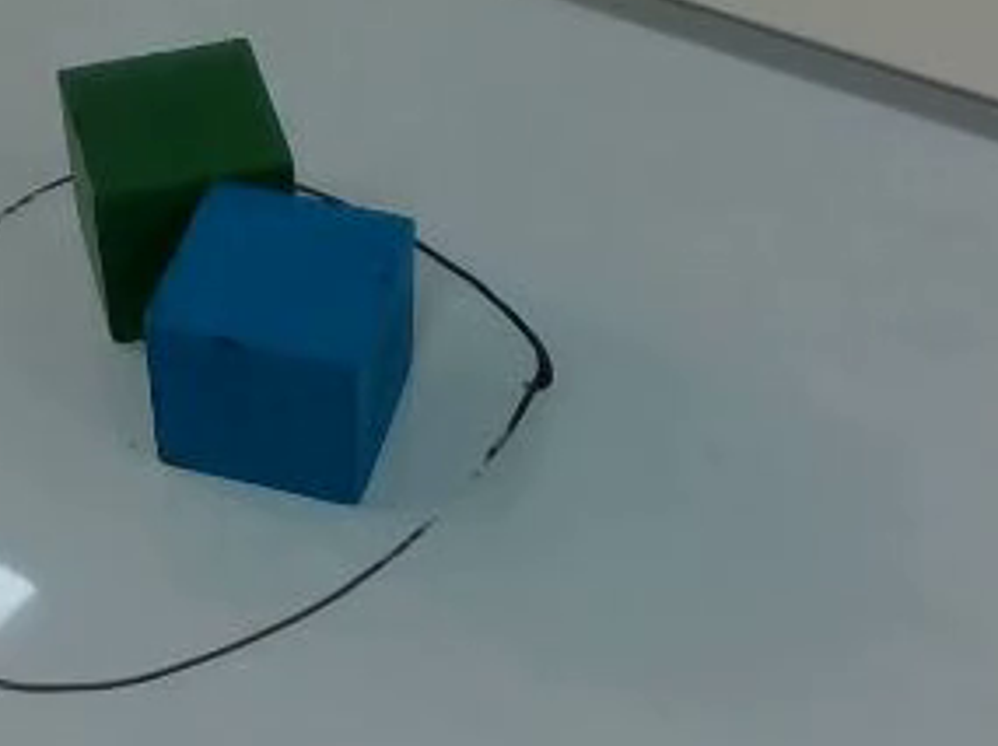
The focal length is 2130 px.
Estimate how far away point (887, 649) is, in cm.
46.1
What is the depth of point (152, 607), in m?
0.480
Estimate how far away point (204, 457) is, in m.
0.496
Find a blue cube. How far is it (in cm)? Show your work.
Pixel: (278, 330)
Edges: (249, 479), (307, 202)
Span in pixels = √((307 − 249)² + (479 − 202)²) = 283 px
Real span ≈ 6.5 cm
Depth = focal length × real span ÷ span in pixels = 2130 × 6.5 ÷ 283 = 48.9 cm
